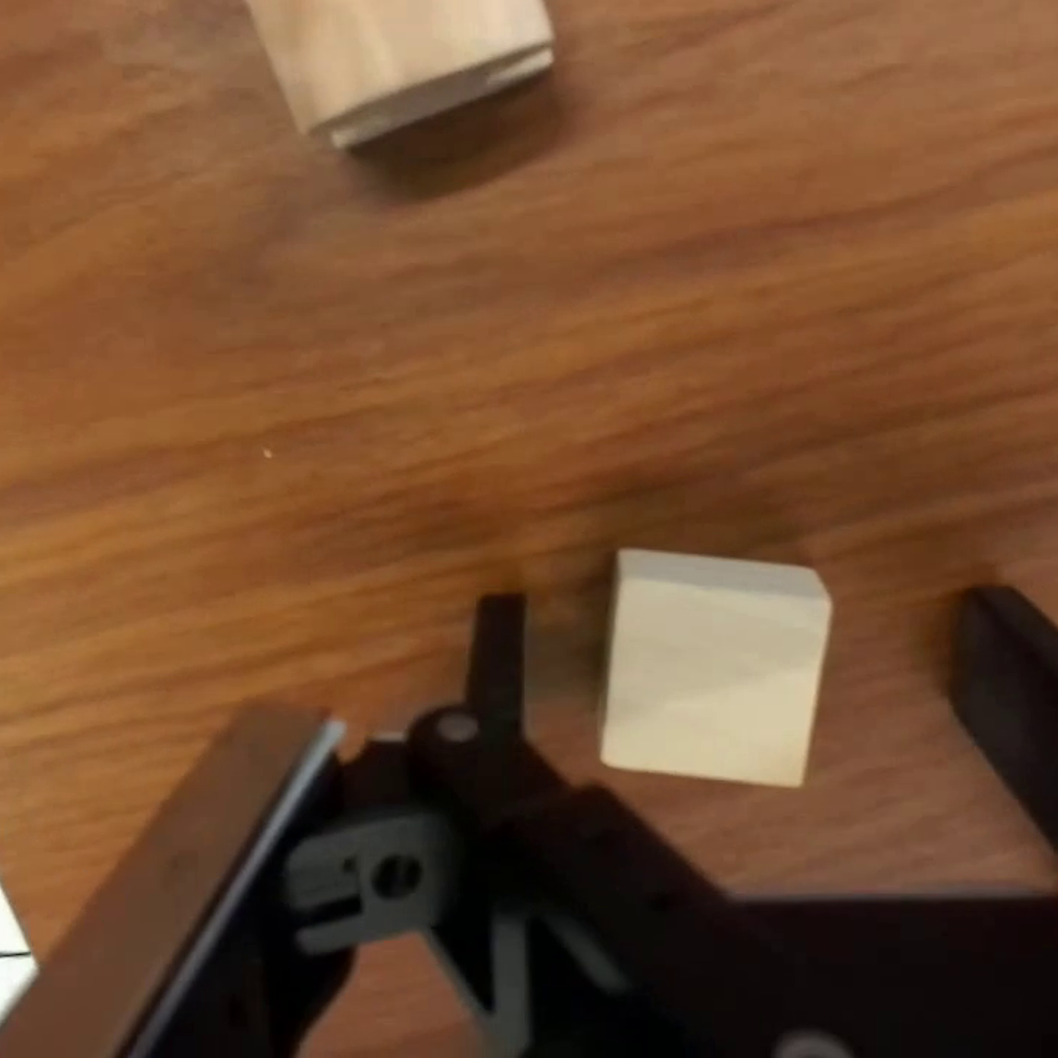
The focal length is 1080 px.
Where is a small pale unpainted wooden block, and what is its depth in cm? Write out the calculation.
Pixel: (719, 619)
Edges: (705, 776), (727, 560)
Size in the image = √((727 - 705)² + (776 - 560)²) = 217 px
Actual size ≈ 3.1 cm
Distance = focal length · actual size / size in the image = 1080 · 3.1 / 217 = 15.4 cm
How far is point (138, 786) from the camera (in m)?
0.178
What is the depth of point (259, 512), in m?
0.165
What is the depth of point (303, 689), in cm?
17.2
